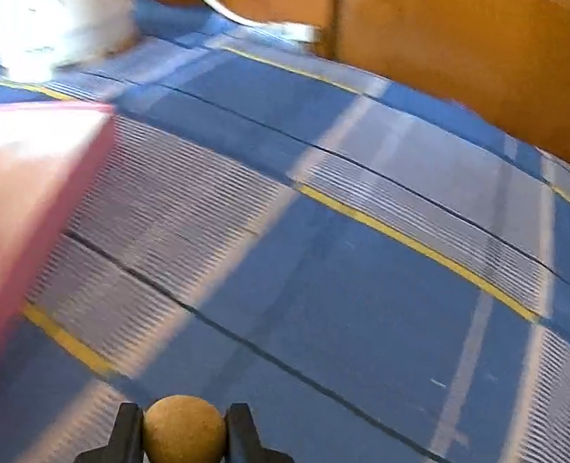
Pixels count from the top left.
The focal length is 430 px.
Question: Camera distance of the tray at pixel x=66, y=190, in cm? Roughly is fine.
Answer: around 21 cm

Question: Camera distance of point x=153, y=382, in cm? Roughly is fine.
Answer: around 17 cm

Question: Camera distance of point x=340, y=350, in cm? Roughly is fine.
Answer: around 19 cm

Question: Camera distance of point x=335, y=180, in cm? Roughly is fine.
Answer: around 28 cm

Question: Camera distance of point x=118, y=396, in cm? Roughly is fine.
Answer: around 16 cm

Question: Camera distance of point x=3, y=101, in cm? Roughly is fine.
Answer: around 32 cm

